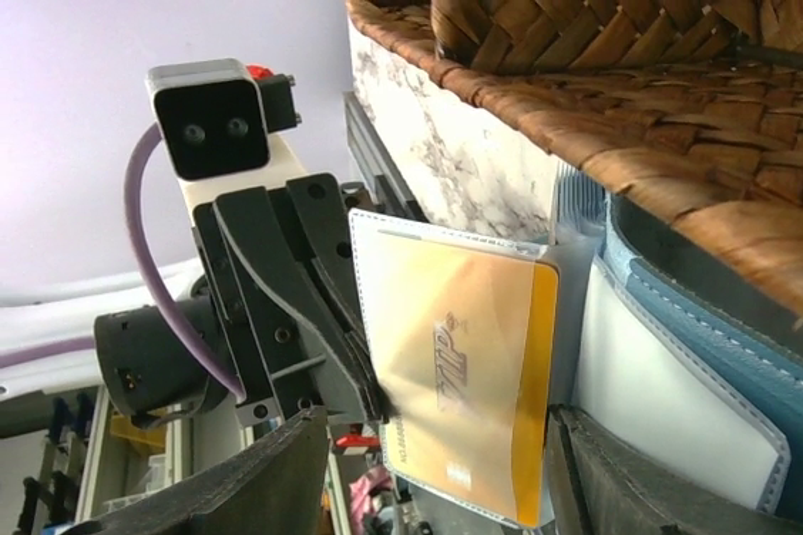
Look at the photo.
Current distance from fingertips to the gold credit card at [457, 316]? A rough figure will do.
around 1 inch
